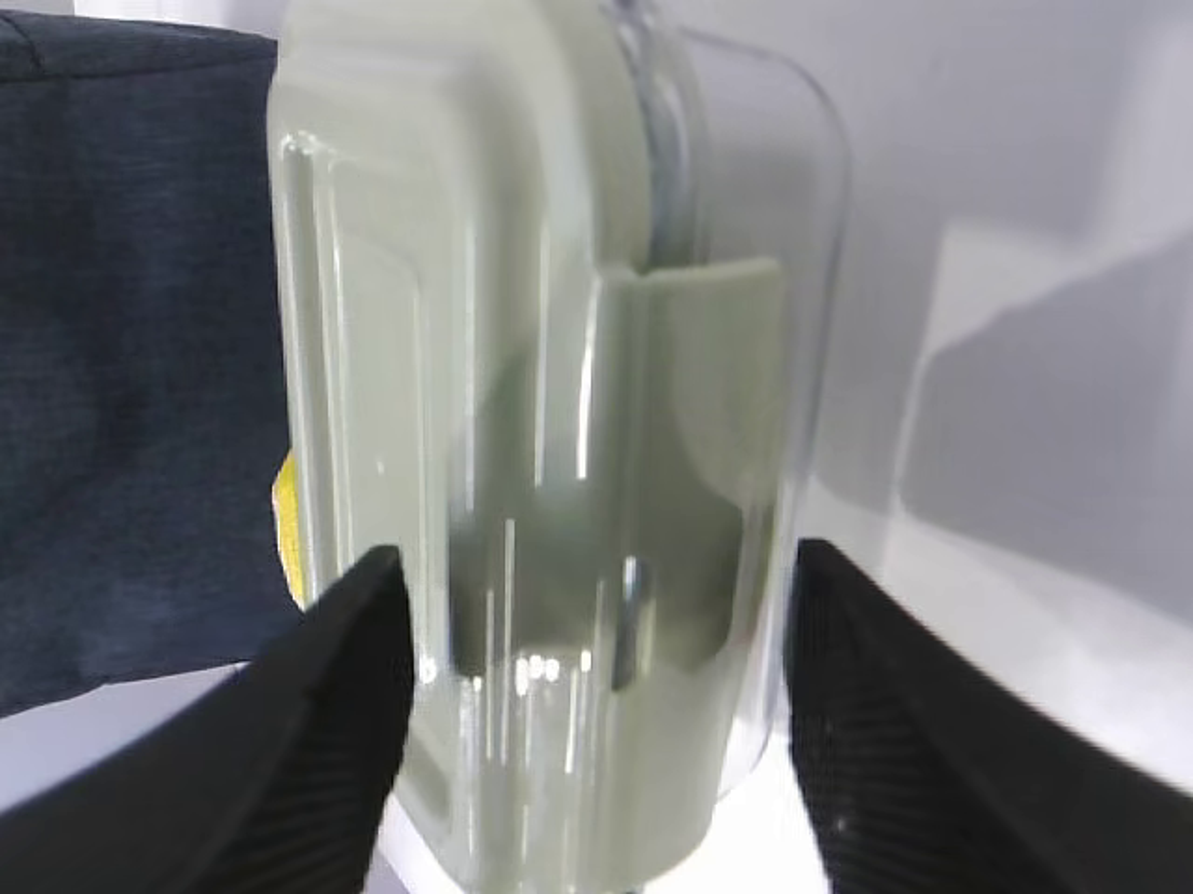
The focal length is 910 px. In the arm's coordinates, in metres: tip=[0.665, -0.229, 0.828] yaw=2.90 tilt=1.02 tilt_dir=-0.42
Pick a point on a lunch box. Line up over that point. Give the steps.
Lunch box: pixel (543, 468)
Spot straight below the gripper: (591, 604)
Offset right in the picture ≈ 0.009 m, ignoring height (the point only appears left of the landing spot because of the viewpoint)
Offset up in the picture ≈ 0.024 m
Picture right, in the arm's axes = (cos(yaw), sin(yaw)) = (cos(2.90), sin(2.90)) = (-0.971, 0.239)
Picture up, in the arm's axes = (-sin(yaw), cos(yaw)) = (-0.239, -0.971)
Move = offset right × picture right + offset up × picture up = 0.009 × (-0.971, 0.239) + 0.024 × (-0.239, -0.971) = (-0.014, -0.021) m
Target = tip + move = (0.665, -0.229) + (-0.014, -0.021) = (0.651, -0.250) m
Distance to move = √((-0.014)² + (-0.021)²) = 0.025 m
Lined up already (within 0.02 m)? 0.025 ≥ 0.02, so no
